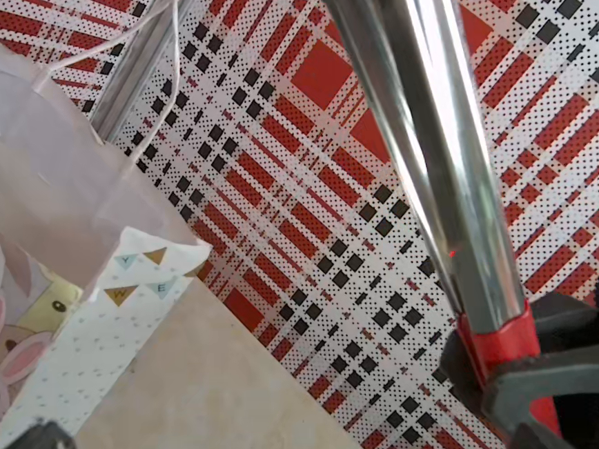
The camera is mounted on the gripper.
sensor-to-point at (513,114) distance (millimeters):
596
distance the point at (54,124) to the point at (505,112) (millimeters):
533
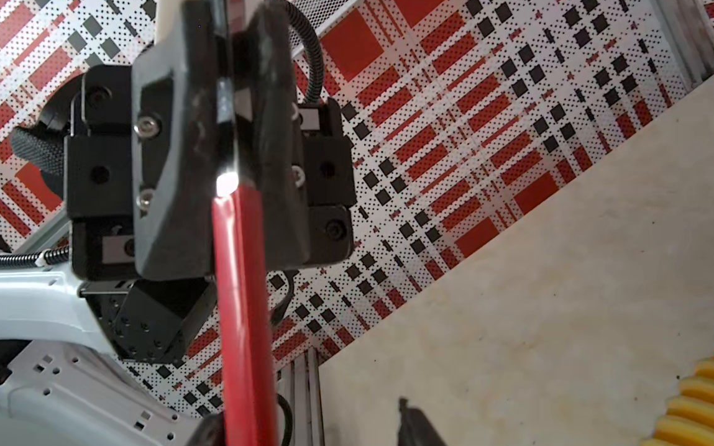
sensor-to-point at (665,389) distance (millimeters):
361
distance the point at (665,389) to the point at (617,328) (millimeters):
71
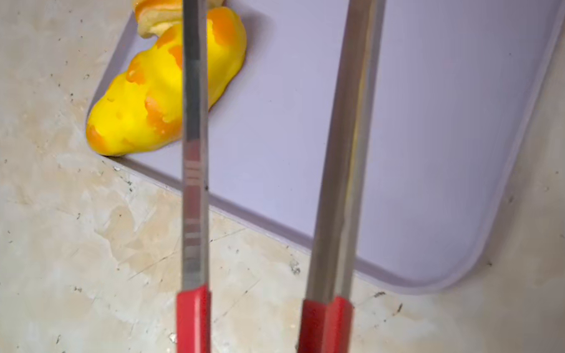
sensor-to-point at (522,28) distance (millimeters):
222
distance the point at (10,272) to the point at (151,120) (millimeters):
168
